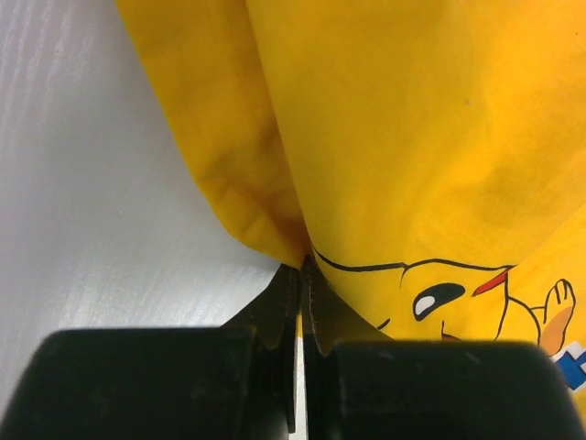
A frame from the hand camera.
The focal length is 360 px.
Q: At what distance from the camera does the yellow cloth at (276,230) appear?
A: ~0.133 m
